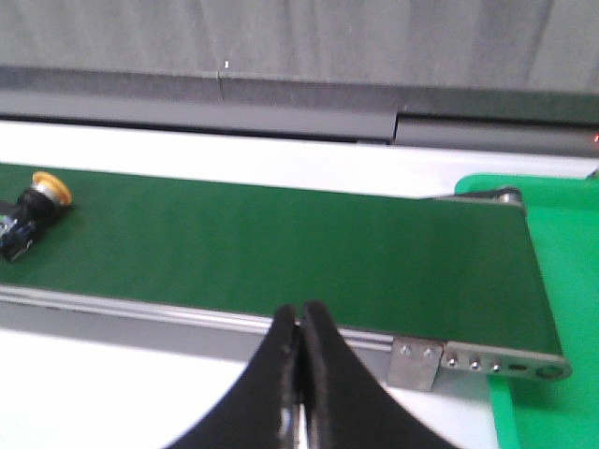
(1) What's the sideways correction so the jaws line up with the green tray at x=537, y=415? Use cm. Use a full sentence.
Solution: The left-right offset of the green tray at x=537, y=415 with respect to the end effector is 17.4 centimetres right.
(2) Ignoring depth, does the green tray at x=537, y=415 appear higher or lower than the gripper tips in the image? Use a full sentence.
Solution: The green tray at x=537, y=415 is lower in the image.
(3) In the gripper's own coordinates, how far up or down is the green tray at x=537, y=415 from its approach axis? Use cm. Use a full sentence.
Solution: The TCP, moving up or down in the gripper frame to center on the green tray at x=537, y=415, needs to go 19.0 centimetres down.
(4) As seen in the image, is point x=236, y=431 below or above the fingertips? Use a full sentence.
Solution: In the image, point x=236, y=431 is below the fingertips.
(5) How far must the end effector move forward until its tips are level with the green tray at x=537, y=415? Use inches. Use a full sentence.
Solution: Measured along the approach axis, the fingertips are short of the green tray at x=537, y=415 by 6.8 inches.
